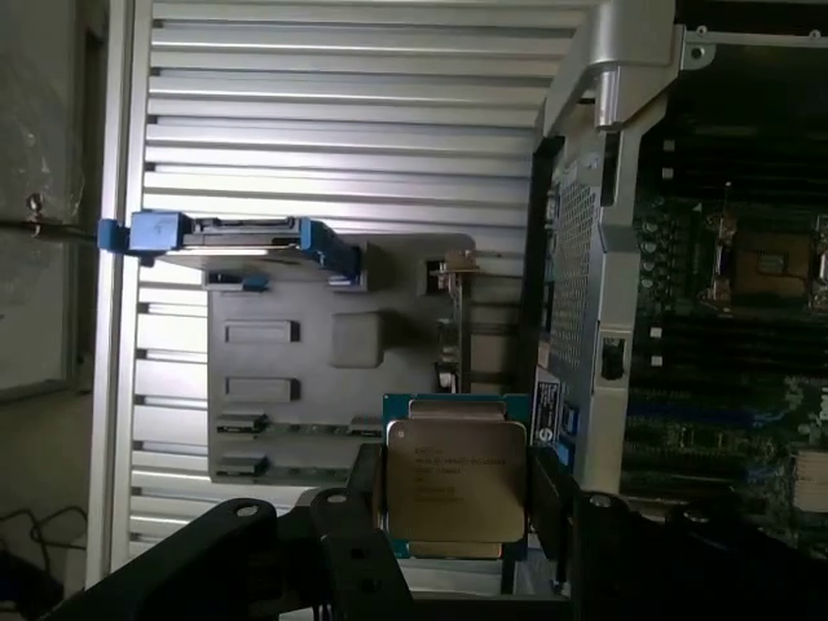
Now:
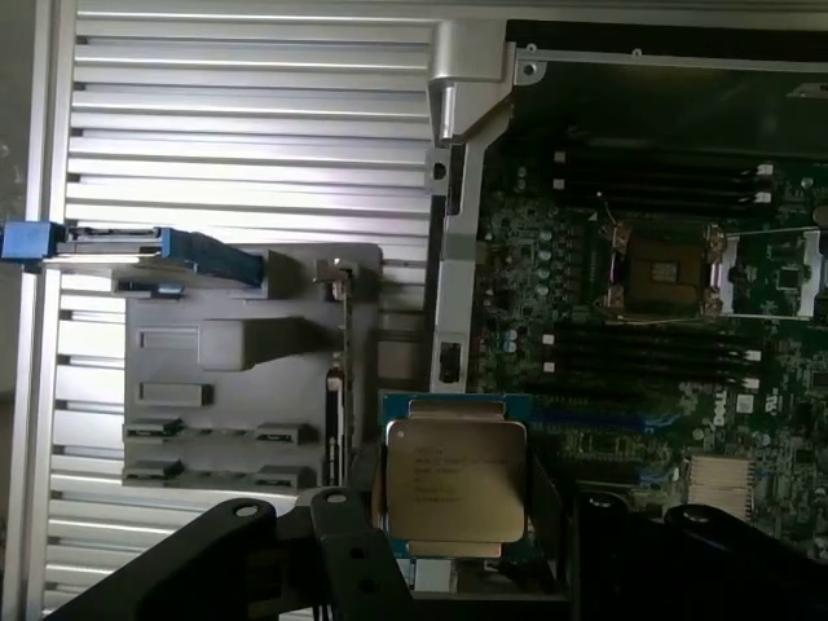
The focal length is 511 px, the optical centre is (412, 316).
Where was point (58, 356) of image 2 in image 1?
[137, 350]
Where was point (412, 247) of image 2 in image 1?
[504, 238]
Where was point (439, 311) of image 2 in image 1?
[598, 305]
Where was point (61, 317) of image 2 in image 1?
[139, 310]
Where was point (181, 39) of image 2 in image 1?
[263, 22]
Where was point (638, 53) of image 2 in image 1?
[815, 35]
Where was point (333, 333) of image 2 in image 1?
[425, 326]
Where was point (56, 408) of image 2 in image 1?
[135, 403]
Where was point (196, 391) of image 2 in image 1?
[283, 386]
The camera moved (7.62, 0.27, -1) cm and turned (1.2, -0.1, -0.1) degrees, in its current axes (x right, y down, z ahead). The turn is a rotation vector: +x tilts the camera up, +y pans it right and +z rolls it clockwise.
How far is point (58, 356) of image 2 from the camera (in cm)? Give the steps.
In image 1: (137, 350)
Lens distortion: small
With the camera's turn undone = (137, 350) rotated by (-1.2, 0.1, 0.1) degrees = (138, 360)
Shift in x = 138 − 58 = 80 px
Pixels from centre = 138 − 412 = -274 px
Depth = (focal length × move right − pixels from centre × move ahead) / shift = (511 × 7.62 − (-274) × (-1)) / 80 = (3893.82 − 274) / 80 = 3619.82 / 80 = 45.2 cm
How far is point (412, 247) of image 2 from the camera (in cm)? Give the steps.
In image 1: (504, 238)
Lens distortion: small
With the camera's turn undone = (504, 238) rotated by (-1.2, 0.1, 0.1) degrees = (505, 249)
Shift in x = 505 − 412 = 93 px
Pixels from centre = 505 − 412 = 93 px
Depth = (focal length × move right − pixels from centre × move ahead) / shift = (511 × 7.62 − 93 × (-1)) / 93 = (3893.82 − (-93)) / 93 = 3986.82 / 93 = 42.9 cm
